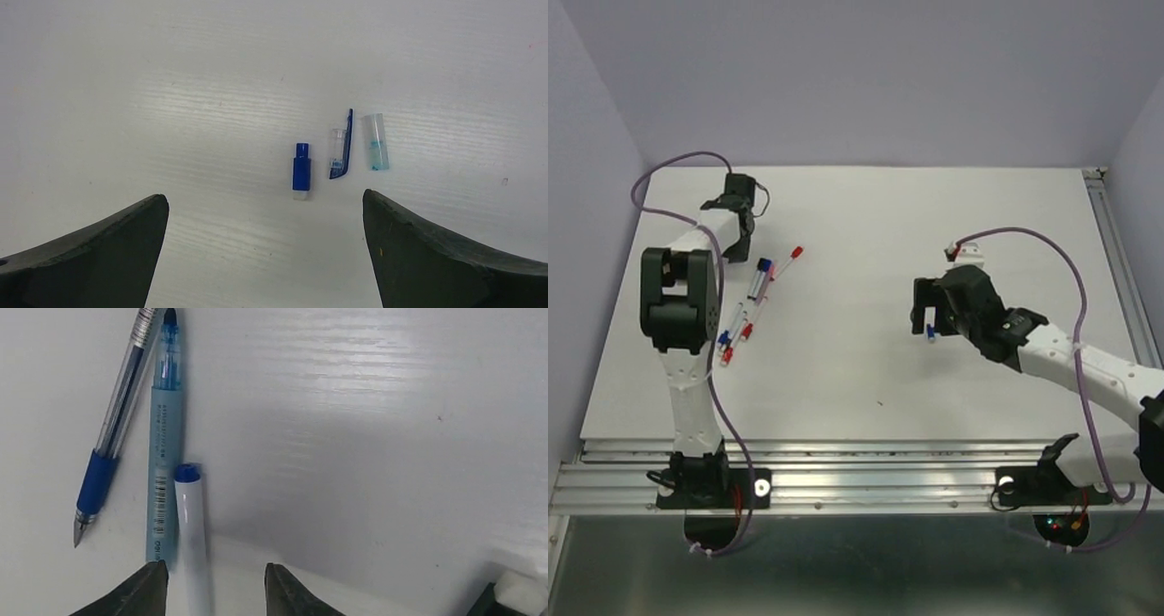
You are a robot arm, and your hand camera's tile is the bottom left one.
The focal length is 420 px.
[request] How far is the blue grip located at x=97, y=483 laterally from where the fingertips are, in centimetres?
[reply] About 4.9 centimetres to the left, I think.
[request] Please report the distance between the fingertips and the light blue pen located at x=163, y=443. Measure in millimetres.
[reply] Close to 49 millimetres.
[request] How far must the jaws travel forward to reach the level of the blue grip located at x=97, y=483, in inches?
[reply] It's 1.6 inches.
